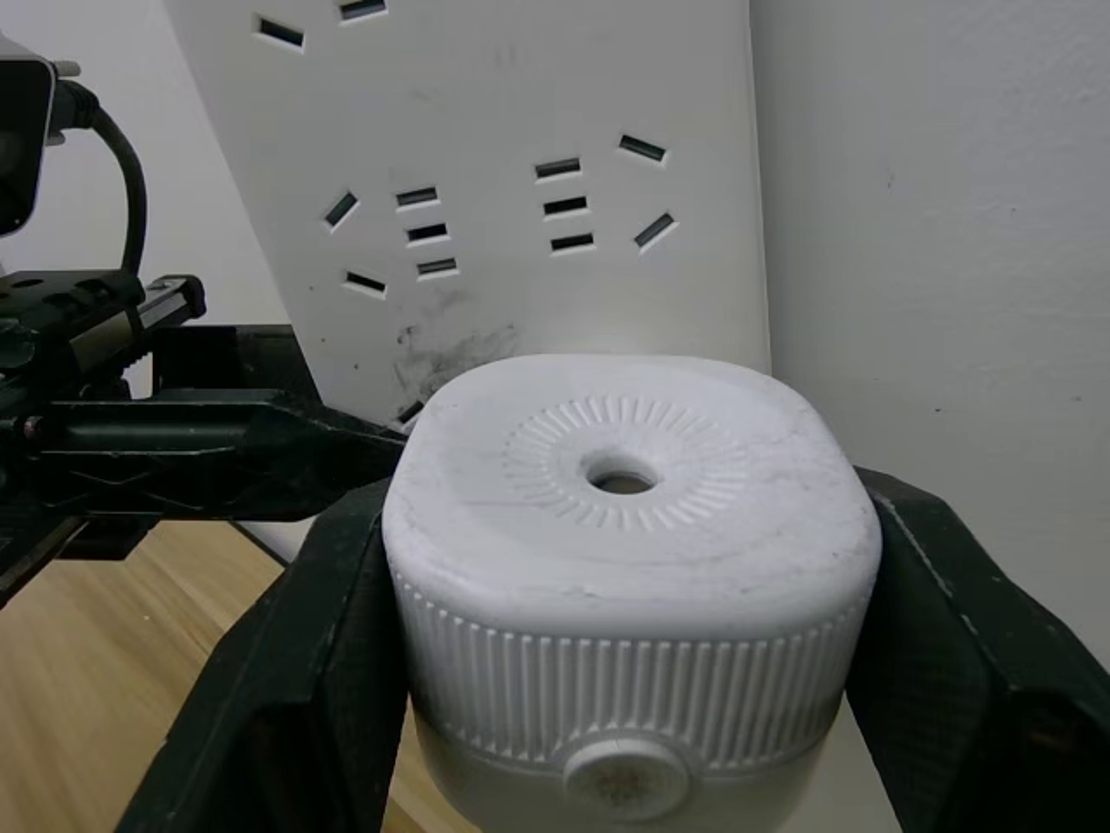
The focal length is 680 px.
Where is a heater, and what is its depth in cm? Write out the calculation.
Position in the image: (628, 557)
Edges: (394, 587), (871, 587)
Apparent size = 871 − 394 = 477 px
True size ≈ 4.9 cm
Depth = focal length × true size ÷ apparent size = 680 × 4.9 ÷ 477 = 7.0 cm
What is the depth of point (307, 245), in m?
0.109
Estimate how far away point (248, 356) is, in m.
0.165
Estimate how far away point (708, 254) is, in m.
0.109
